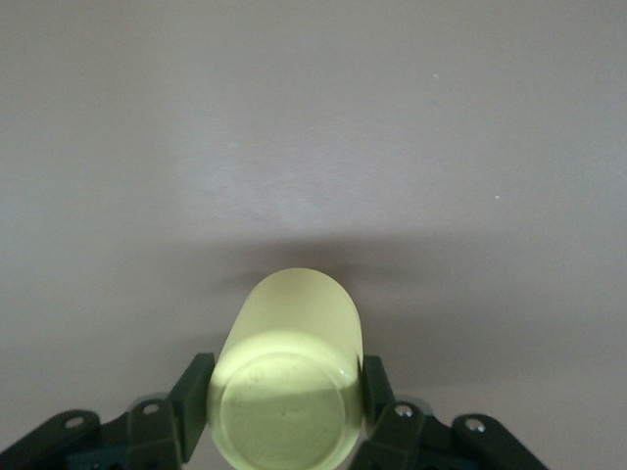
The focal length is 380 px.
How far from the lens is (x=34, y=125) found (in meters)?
0.234

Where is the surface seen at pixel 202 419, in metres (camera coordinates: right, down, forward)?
(-0.041, 0.066, 0.136)

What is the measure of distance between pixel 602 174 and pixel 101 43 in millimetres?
319

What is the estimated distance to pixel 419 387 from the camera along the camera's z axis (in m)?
0.237

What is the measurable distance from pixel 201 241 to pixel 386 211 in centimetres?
11.6

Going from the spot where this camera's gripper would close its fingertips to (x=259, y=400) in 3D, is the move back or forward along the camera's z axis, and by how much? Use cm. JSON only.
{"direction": "back", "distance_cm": 3.6}

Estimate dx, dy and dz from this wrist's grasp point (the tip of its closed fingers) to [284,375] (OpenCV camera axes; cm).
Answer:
(0.0, -1.3, -3.7)

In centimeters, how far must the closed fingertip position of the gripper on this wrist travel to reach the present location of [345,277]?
8.5

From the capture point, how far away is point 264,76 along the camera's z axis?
231mm

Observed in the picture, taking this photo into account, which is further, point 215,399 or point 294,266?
point 294,266

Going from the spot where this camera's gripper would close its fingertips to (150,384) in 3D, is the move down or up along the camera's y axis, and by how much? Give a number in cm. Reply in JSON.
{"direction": "down", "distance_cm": 3.4}

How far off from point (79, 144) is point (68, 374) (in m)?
0.147

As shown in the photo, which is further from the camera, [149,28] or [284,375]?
[149,28]

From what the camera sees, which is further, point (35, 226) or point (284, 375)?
point (35, 226)

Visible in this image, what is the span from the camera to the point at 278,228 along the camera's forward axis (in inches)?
9.24

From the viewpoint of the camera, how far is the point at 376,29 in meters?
0.229

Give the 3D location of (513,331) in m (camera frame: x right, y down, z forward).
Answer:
(0.123, 0.059, 0.235)

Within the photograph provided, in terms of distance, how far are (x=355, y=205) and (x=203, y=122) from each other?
4.19 inches

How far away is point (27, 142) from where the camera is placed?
0.235 meters

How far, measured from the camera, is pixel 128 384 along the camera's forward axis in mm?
240

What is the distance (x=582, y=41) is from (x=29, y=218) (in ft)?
1.175

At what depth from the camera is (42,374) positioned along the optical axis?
0.790 feet

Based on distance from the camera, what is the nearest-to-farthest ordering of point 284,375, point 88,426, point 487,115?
point 88,426, point 284,375, point 487,115

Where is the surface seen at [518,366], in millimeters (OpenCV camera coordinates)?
(127, 82, 236)

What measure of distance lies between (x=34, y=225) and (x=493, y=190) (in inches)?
11.30

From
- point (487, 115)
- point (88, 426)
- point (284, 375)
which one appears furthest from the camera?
point (487, 115)

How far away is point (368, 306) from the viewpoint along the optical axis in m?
0.236
